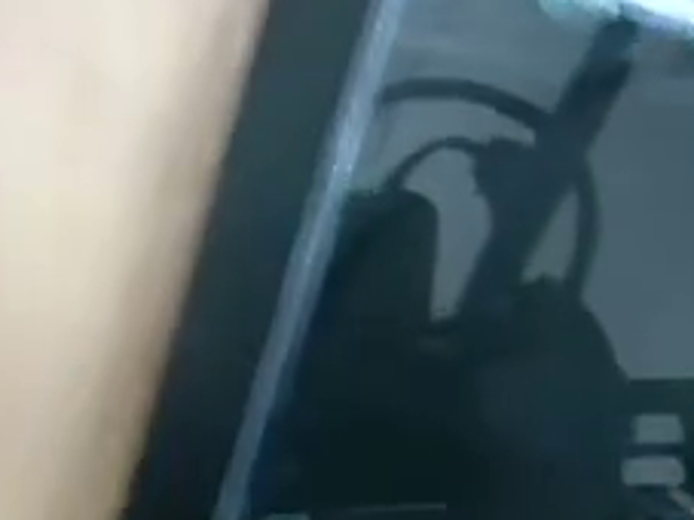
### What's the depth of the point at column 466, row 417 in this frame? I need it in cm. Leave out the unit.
12.8

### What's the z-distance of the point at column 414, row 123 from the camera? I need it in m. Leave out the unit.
0.129

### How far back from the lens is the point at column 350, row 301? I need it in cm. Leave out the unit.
12.8

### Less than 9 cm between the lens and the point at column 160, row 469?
no

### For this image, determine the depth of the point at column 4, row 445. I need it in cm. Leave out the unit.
12.8

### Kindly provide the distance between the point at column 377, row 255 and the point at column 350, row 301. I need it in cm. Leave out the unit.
0.7

